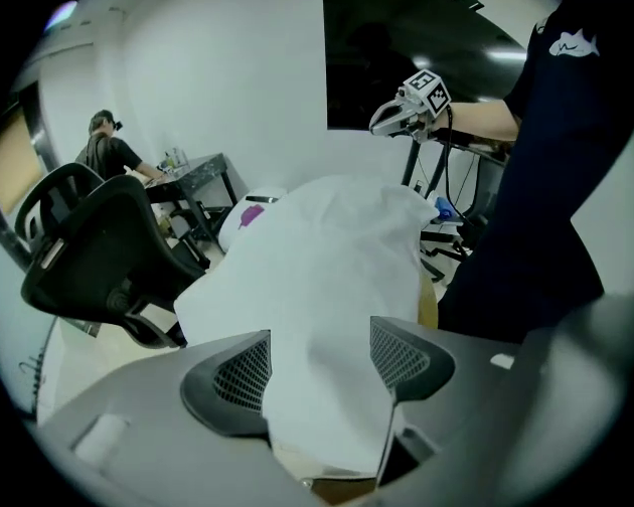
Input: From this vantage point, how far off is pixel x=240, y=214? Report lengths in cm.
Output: 99 cm
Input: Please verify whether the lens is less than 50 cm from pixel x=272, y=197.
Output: No
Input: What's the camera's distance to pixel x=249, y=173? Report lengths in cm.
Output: 113 cm
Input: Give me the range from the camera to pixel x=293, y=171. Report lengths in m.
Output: 1.10 m
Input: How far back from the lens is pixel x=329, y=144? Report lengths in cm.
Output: 91 cm
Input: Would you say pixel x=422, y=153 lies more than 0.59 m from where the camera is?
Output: Yes
